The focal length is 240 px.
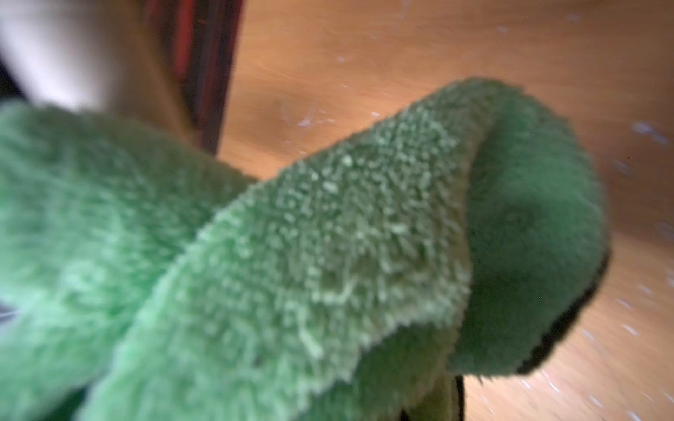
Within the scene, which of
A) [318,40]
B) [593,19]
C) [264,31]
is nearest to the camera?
[593,19]

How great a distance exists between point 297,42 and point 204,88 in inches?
13.98

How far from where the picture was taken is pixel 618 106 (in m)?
0.162

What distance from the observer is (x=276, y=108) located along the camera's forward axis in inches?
17.18

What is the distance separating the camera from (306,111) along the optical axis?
379mm

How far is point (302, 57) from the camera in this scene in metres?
0.394

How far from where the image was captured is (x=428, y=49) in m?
0.252

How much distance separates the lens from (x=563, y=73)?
0.181m

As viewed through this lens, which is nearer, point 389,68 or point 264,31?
point 389,68

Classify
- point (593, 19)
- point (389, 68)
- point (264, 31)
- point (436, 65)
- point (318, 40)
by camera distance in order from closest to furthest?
point (593, 19) → point (436, 65) → point (389, 68) → point (318, 40) → point (264, 31)

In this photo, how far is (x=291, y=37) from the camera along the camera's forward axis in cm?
41.7

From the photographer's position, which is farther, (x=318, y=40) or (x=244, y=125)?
(x=244, y=125)

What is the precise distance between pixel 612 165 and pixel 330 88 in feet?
1.004

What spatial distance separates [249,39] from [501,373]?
64.8cm

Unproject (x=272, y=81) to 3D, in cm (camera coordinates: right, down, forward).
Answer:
(-12.7, -22.6, 44.9)

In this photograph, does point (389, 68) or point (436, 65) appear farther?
point (389, 68)

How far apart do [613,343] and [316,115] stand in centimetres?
37.3

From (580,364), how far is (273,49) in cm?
56.9

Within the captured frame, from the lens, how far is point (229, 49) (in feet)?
2.044

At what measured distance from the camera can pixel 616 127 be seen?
0.162 m

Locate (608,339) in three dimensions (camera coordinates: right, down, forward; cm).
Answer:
(18.3, 8.3, 16.1)

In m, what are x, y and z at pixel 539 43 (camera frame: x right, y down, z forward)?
(0.162, -0.125, 0.191)
